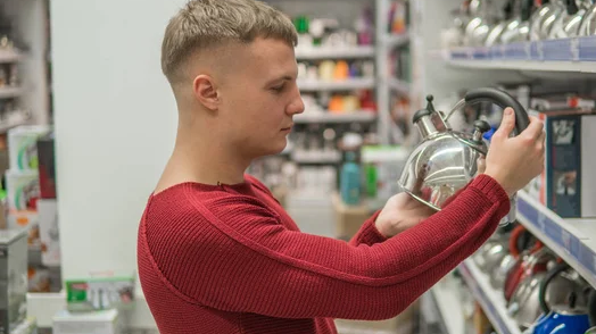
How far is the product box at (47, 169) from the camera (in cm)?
273.8
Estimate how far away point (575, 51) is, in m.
1.668
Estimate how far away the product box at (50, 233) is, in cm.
276.8
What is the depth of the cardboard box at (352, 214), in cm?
605.1
